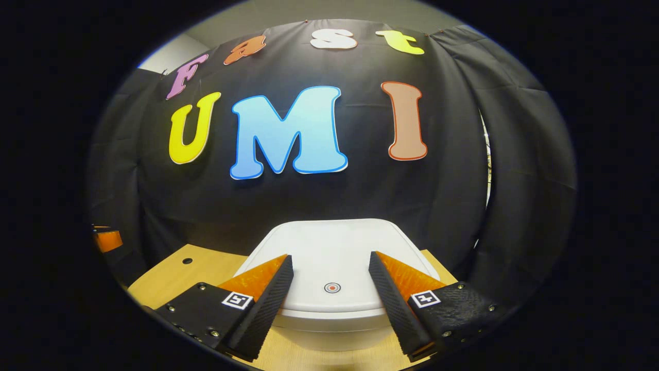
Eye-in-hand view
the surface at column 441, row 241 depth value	524 mm
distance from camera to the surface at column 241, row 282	84 mm
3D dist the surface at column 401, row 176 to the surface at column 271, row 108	475 mm
